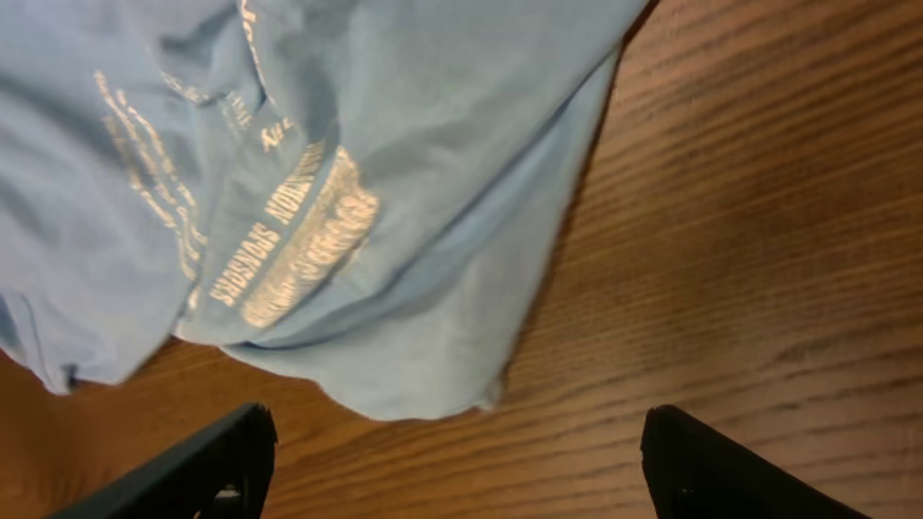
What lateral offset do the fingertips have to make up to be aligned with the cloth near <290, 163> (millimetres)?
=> Left by 75 millimeters
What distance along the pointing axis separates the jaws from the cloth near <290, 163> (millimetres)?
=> 134 millimeters
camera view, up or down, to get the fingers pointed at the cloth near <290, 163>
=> Up
